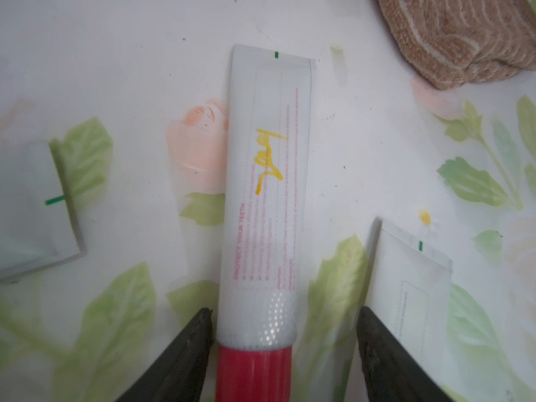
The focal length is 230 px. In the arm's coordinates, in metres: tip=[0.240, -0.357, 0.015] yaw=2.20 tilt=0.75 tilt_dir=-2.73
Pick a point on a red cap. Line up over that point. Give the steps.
Red cap: pixel (254, 374)
Where the gripper would land: (289, 323)
Gap right in the image ≈ -0.014 m
Gap up in the image ≈ -0.012 m
Image right, in the arm's axes = (cos(yaw), sin(yaw)) = (cos(2.20), sin(2.20)) = (-0.589, 0.808)
Image up, in the arm's axes = (-sin(yaw), cos(yaw)) = (-0.808, -0.589)
Move = gap right × image right + gap up × image up = -0.014 × (-0.589, 0.808) + (-0.012) × (-0.808, -0.589) = (0.018, -0.004) m
Target = tip + move = (0.240, -0.357) + (0.018, -0.004) = (0.258, -0.361) m
Distance to move = √(0.018² + (-0.004)²) = 0.018 m
Lined up already (within 0.02 m)? 0.018 < 0.02, so yes
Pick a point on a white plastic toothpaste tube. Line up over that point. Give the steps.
White plastic toothpaste tube: pixel (272, 77)
Where the gripper would land: (289, 323)
Gap right in the image ≈ -0.008 m
Gap up in the image ≈ 0.112 m
Image right, in the arm's axes = (cos(yaw), sin(yaw)) = (cos(2.20), sin(2.20)) = (-0.589, 0.808)
Image up, in the arm's axes = (-sin(yaw), cos(yaw)) = (-0.808, -0.589)
Move = gap right × image right + gap up × image up = -0.008 × (-0.589, 0.808) + 0.112 × (-0.808, -0.589) = (-0.086, -0.072) m
Target = tip + move = (0.240, -0.357) + (-0.086, -0.072) = (0.154, -0.429) m
Distance to move = √((-0.086)² + (-0.072)²) = 0.112 m
Lined up already (within 0.02 m)? 0.112 ≥ 0.02, so no
